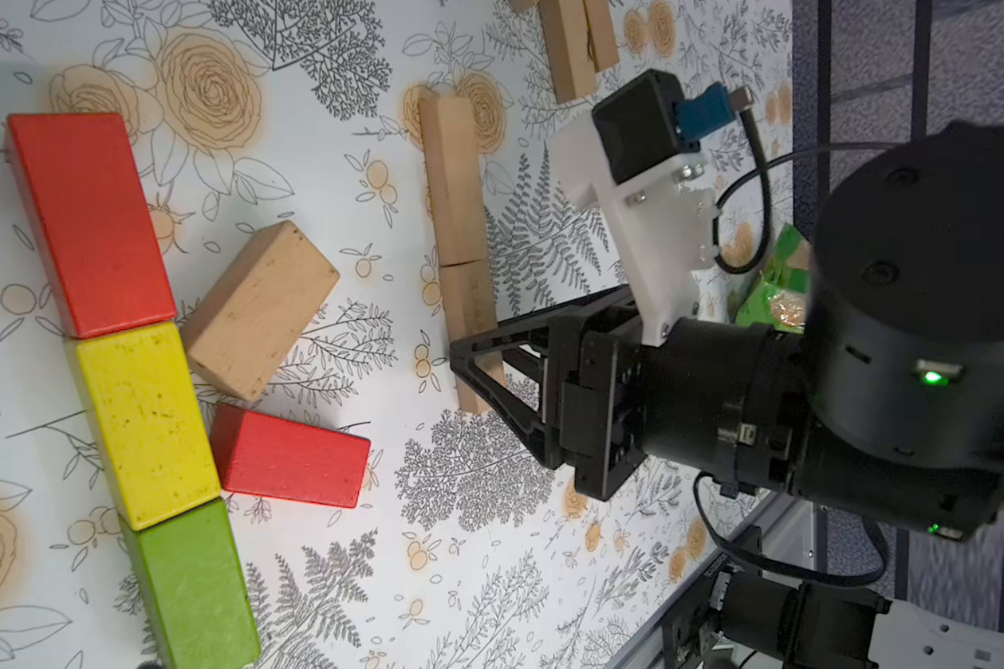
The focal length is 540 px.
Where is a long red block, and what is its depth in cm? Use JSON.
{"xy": [88, 221], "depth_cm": 15.9}
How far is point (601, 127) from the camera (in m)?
0.197
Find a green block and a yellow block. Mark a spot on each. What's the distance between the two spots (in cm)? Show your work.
Green block: pixel (196, 596), depth ≈ 18.6 cm
Yellow block: pixel (147, 422), depth ≈ 17.2 cm
Difference across the image ≈ 5.8 cm
Depth difference = 18.6 − 17.2 = 1.4 cm
Distance = √(difference across the image² + depth difference²) = √(5.8² + 1.4²) = 6.0 cm
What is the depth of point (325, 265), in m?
0.209
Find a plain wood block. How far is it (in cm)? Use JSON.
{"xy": [262, 310], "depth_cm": 19.4}
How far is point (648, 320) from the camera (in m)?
0.219
